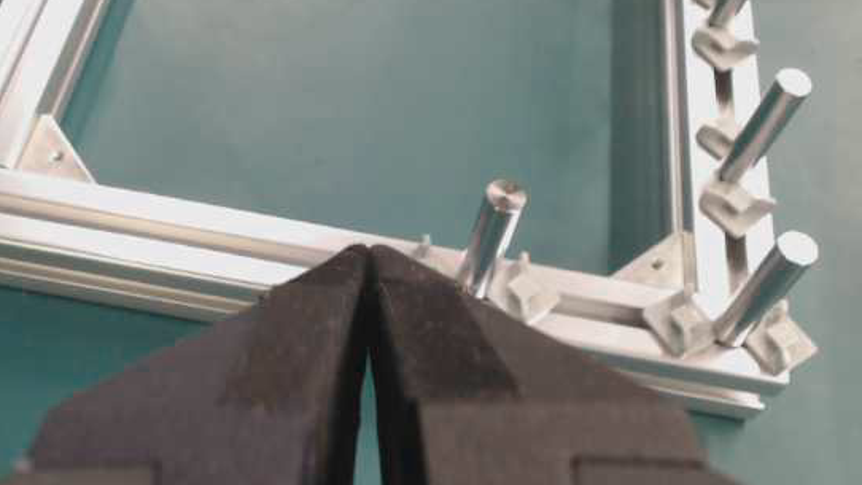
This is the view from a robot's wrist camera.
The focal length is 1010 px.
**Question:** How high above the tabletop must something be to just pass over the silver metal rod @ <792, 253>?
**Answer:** It reaches 7.7 centimeters.

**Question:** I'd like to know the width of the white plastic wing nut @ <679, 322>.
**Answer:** The white plastic wing nut @ <679, 322>: about 1.9 centimeters.

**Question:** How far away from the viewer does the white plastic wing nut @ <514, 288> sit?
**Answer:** It's roughly 33.6 centimeters from the lens.

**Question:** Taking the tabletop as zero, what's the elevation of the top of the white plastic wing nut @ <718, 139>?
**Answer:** It reaches 3.4 centimeters.

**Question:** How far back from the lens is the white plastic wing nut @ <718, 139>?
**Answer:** It's about 38.0 centimeters away.

